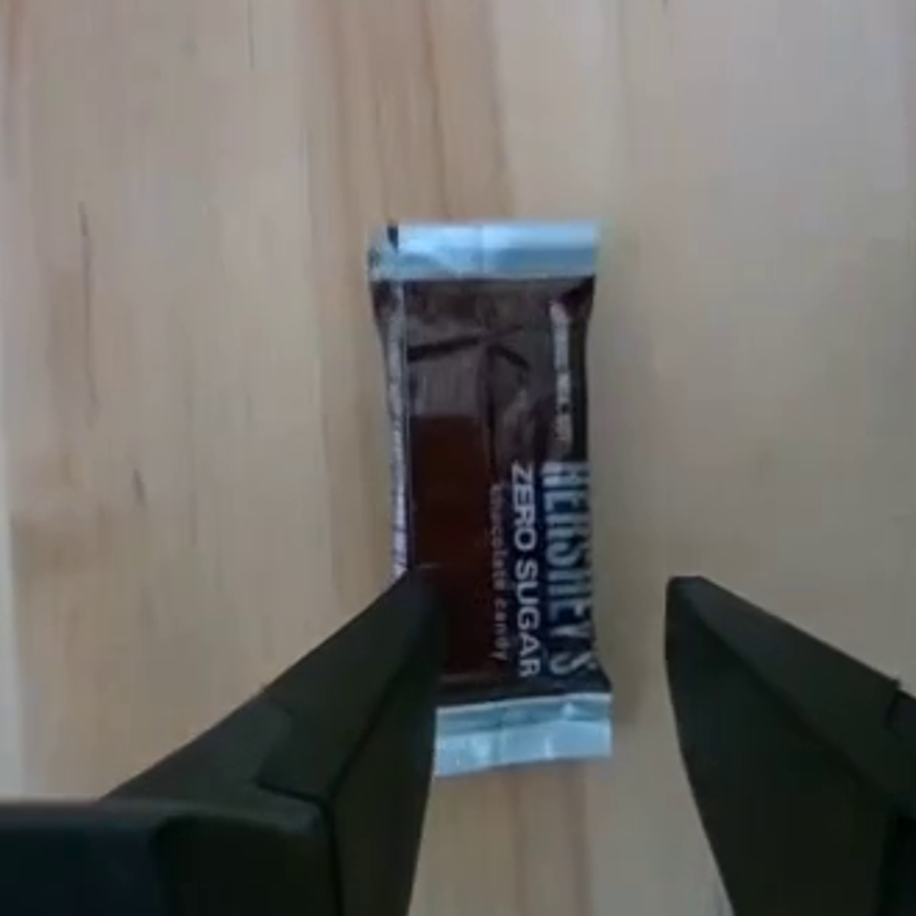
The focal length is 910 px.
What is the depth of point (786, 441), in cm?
13.3
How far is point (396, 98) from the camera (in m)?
0.13
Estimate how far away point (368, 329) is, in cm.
12.8
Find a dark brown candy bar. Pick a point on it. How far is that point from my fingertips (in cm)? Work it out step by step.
Where the fingertips would meet: at (556, 615), depth: about 11.0 cm
Dark brown candy bar: at (480, 282), depth: about 12.2 cm
Ahead = object depth - fingertip depth = 12.2 - 11.0 = 1.2 cm
Right of the fingertips: about -0.9 cm
Down from the fingertips: about -4.3 cm
Total distance = sqrt(ahead^2 + right^2 + down^2) = sqrt(1.2^2 + (-0.9)^2 + (-4.3)^2) = 4.6 cm
